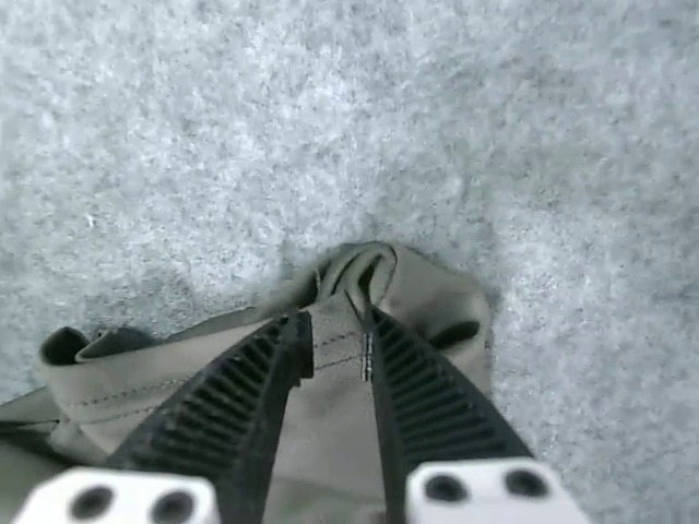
the shirt seen at (370,283) range from camera: 14.2 cm
straight-line distance the spot at pixel (618,505) to the shirt seen at (370,283): 13.3 cm
distance from the spot at pixel (344,112) to the spot at pixel (202,137): 4.2 cm
